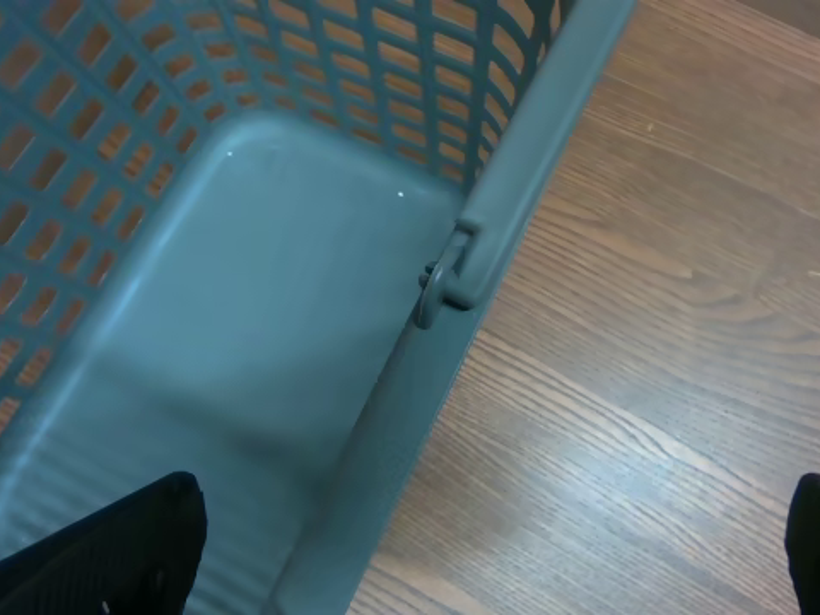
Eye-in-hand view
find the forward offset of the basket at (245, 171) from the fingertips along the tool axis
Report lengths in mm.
351 millimetres forward.
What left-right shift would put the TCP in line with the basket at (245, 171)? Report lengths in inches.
It's 7.3 inches to the left.
